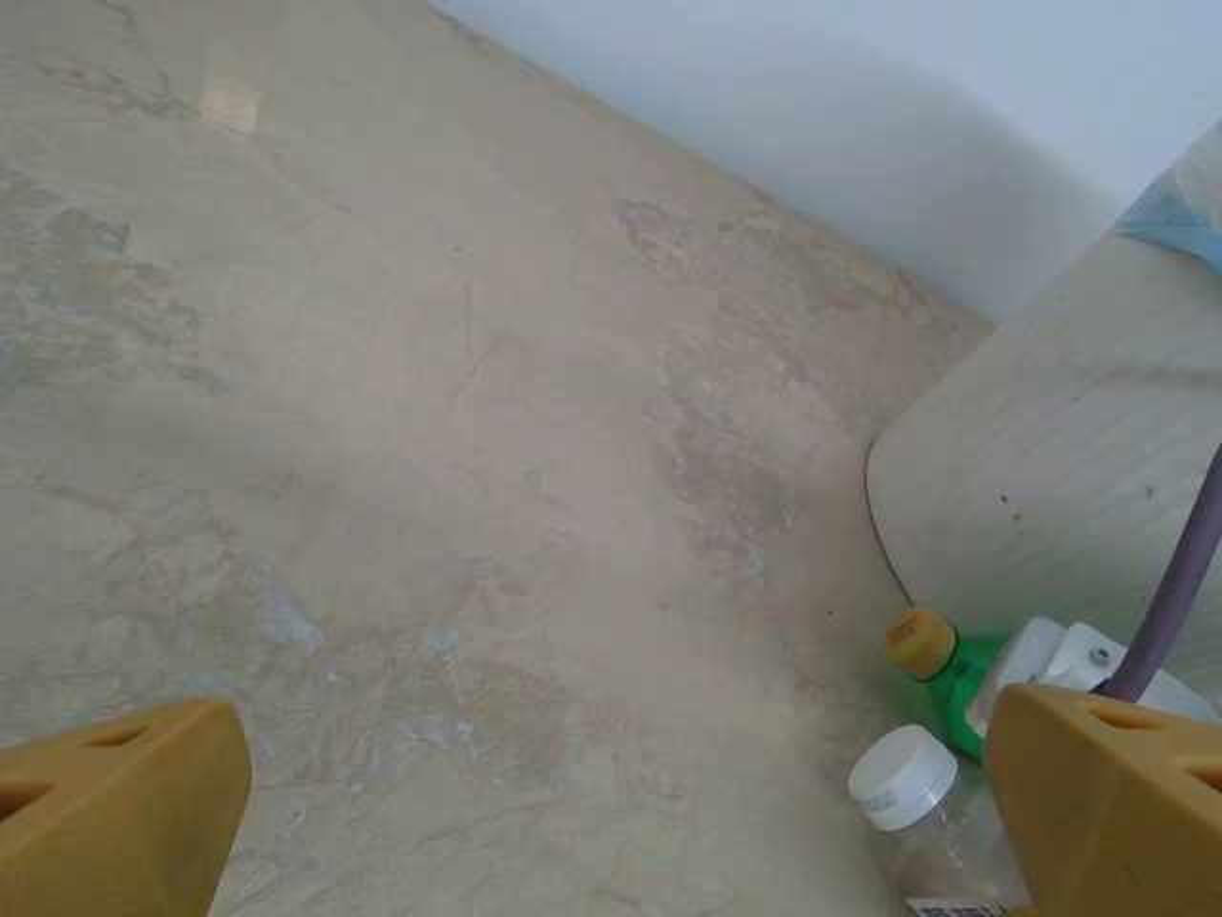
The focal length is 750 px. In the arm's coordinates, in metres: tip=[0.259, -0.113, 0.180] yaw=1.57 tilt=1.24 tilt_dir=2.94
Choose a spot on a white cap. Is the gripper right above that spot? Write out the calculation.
White cap: at (902, 778)
Going straight down, the gripper lands: below the image
Gap right in the image ≈ 0.199 m
Gap up in the image ≈ 0.060 m
Image right, in the arm's axes = (cos(yaw), sin(yaw)) = (cos(1.57), sin(1.57)) = (0.001, 1.000)
Image up, in the arm's axes = (-sin(yaw), cos(yaw)) = (-1.000, 0.001)
Move = gap right × image right + gap up × image up = 0.199 × (0.001, 1.000) + 0.060 × (-1.000, 0.001) = (-0.060, 0.199) m
Target = tip + move = (0.259, -0.113) + (-0.060, 0.199) = (0.199, 0.086) m
Distance to move = √((-0.060)² + 0.199²) = 0.208 m
Lined up (within 0.02 m)? 0.208 ≥ 0.02, so no
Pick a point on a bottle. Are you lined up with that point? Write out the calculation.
Bottle: at (944, 851)
Going straight down, the gripper lands: below the image
Gap right in the image ≈ 0.225 m
Gap up in the image ≈ 0.040 m
Image right, in the arm's axes = (cos(yaw), sin(yaw)) = (cos(1.57), sin(1.57)) = (0.001, 1.000)
Image up, in the arm's axes = (-sin(yaw), cos(yaw)) = (-1.000, 0.001)
Move = gap right × image right + gap up × image up = 0.225 × (0.001, 1.000) + 0.040 × (-1.000, 0.001) = (-0.040, 0.225) m
Target = tip + move = (0.259, -0.113) + (-0.040, 0.225) = (0.219, 0.112) m
Distance to move = √((-0.040)² + 0.225²) = 0.229 m
Lined up (within 0.02 m)? 0.229 ≥ 0.02, so no
